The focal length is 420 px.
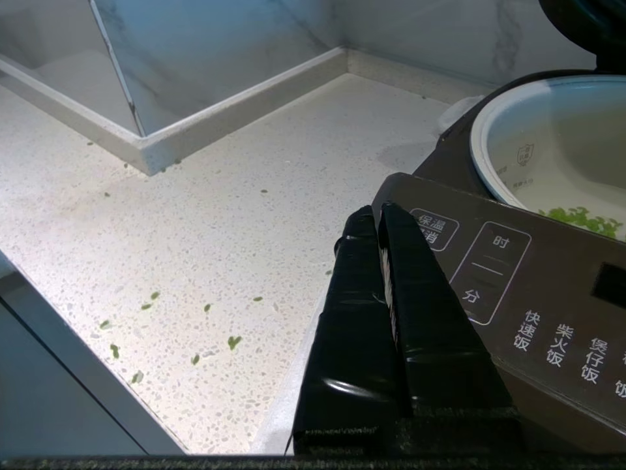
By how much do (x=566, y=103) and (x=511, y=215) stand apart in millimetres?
226

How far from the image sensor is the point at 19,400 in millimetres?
621

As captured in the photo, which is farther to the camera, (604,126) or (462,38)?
(462,38)

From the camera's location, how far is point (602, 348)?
0.128 m

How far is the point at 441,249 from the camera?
16.8 centimetres

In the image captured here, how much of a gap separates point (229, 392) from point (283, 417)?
0.168ft

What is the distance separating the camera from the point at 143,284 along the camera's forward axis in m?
0.435

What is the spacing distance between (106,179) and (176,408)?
1.157 ft

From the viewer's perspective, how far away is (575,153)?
0.359 m

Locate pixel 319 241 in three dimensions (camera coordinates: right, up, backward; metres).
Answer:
(0.009, -0.008, -0.460)

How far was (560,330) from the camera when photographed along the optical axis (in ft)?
0.443

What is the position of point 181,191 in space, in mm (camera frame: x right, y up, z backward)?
(-161, 53, -544)

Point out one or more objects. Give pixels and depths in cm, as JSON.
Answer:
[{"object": "large dark brown-grey rice cooker", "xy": [581, 314], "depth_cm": 13.7}]

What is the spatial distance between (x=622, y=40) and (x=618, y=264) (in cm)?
27.3

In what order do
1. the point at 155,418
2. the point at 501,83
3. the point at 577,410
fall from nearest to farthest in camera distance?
the point at 577,410
the point at 155,418
the point at 501,83

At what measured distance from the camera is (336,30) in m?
0.742

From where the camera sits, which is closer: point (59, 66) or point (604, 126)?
point (604, 126)

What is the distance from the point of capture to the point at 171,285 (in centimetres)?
43.2
